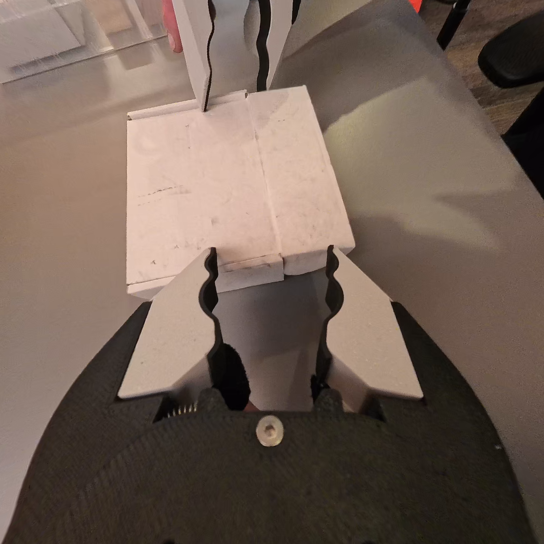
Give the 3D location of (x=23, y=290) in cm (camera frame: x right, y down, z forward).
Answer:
(-23.1, 1.7, 21.2)

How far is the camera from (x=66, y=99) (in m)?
0.283

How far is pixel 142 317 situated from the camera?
8.3 cm

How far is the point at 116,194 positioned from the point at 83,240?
0.185ft

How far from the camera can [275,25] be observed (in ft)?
0.558

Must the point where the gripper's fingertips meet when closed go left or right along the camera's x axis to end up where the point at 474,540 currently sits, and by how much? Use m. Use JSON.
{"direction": "right", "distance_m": 0.032}

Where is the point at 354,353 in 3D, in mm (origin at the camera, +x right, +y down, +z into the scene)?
(25, 25, 70)

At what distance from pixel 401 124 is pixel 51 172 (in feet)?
1.243

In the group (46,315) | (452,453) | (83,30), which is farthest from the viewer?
(83,30)

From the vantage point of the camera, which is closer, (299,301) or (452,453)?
(452,453)

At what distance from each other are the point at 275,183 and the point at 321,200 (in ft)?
0.117

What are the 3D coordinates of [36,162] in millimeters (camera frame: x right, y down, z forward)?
(-265, -123, 256)

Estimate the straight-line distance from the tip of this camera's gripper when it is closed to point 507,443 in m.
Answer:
0.206

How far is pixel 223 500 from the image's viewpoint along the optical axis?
40 mm

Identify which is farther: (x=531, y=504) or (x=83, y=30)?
(x=83, y=30)

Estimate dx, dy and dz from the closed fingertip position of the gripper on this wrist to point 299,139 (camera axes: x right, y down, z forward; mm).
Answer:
(22, -87, 25)

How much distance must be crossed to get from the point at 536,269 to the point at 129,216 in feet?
1.049

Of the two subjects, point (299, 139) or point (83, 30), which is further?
point (83, 30)

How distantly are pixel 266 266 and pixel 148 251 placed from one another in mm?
81

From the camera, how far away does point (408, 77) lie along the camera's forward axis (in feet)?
0.831

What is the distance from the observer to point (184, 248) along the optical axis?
0.155 meters

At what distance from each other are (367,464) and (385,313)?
0.051 metres

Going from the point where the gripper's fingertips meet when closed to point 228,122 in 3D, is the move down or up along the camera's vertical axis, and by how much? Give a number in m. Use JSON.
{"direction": "up", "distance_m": 0.106}

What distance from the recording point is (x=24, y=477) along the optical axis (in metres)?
0.168

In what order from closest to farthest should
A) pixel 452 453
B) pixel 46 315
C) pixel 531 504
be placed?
pixel 452 453 < pixel 531 504 < pixel 46 315

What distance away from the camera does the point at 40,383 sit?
0.187 m

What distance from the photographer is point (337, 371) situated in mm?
69
